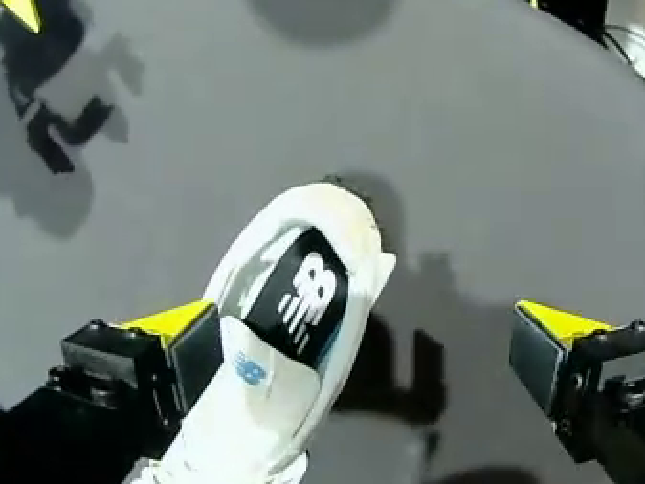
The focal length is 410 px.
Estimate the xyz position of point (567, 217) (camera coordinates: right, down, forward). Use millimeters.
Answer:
(193, -13, 281)

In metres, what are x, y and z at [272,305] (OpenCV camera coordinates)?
(-0.028, 0.036, 0.228)

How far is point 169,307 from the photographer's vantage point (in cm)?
29.6

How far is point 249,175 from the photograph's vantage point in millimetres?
299

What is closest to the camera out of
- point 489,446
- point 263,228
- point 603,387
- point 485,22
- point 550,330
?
point 603,387

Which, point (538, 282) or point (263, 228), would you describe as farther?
point (538, 282)

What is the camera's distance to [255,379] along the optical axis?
0.20 metres

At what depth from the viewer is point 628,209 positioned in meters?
0.28

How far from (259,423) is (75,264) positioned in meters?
0.21

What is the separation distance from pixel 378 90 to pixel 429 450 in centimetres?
28.4

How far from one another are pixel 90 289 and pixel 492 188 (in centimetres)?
33.5

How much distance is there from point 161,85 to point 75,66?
0.11 metres

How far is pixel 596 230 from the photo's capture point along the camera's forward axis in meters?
0.28

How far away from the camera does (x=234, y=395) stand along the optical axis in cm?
20.5

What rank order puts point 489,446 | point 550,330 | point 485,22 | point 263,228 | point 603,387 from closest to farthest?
point 603,387 < point 550,330 < point 263,228 < point 489,446 < point 485,22

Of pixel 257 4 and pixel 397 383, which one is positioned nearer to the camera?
pixel 397 383

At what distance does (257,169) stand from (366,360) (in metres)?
0.16

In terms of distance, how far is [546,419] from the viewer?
0.27 m

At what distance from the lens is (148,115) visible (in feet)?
1.01

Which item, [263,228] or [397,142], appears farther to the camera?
[397,142]

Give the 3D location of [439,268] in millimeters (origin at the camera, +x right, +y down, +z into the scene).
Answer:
(83, 21, 285)

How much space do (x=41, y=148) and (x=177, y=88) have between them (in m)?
0.16

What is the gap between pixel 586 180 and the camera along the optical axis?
0.28 meters
